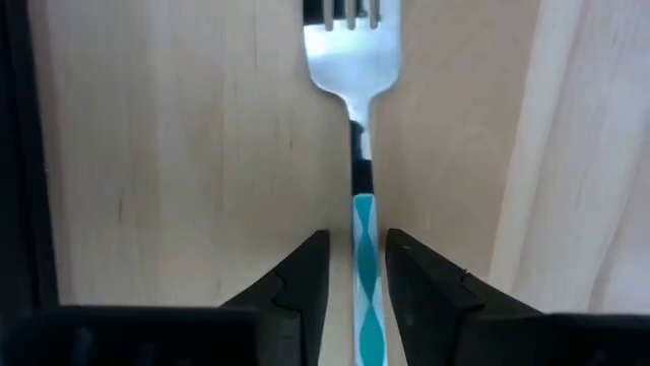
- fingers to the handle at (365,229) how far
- 0.013 meters
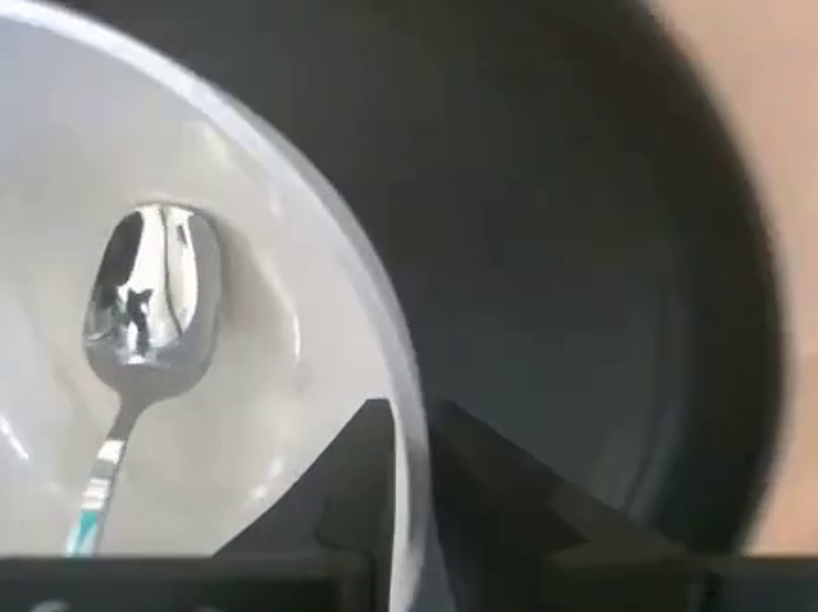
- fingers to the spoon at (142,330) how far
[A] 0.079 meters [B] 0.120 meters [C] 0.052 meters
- [A]
